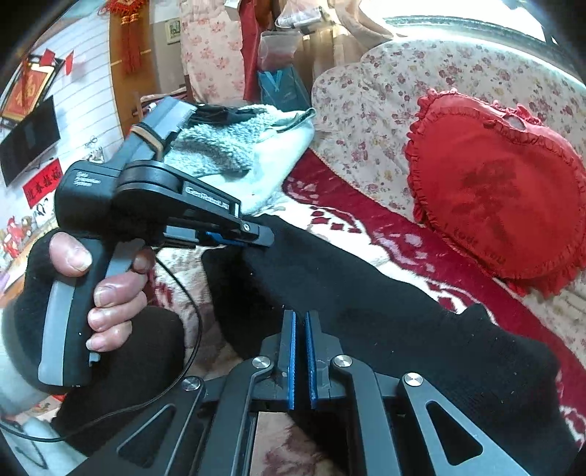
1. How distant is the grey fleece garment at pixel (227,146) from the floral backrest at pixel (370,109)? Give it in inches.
Around 17.4 in.
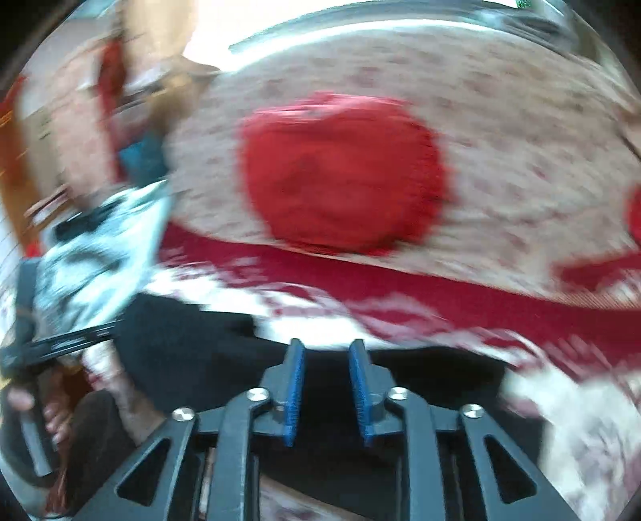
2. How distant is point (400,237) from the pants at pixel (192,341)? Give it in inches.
Around 15.0 in.
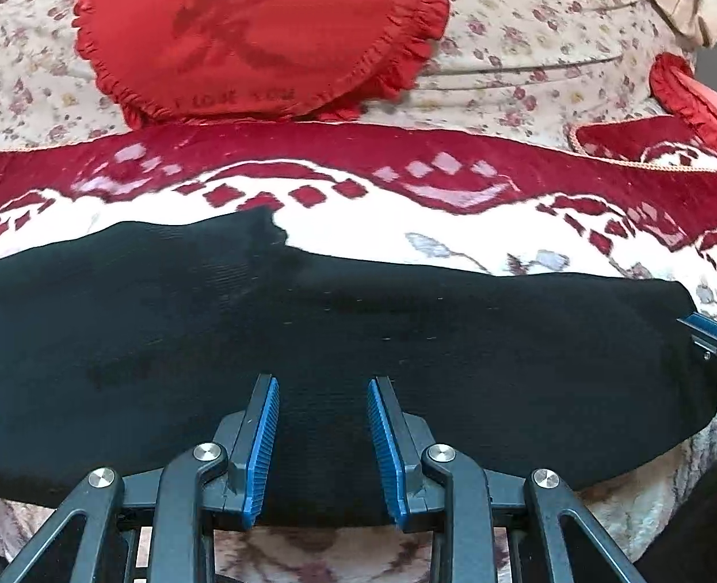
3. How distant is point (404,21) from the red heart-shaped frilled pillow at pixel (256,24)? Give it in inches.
Around 6.2 in.
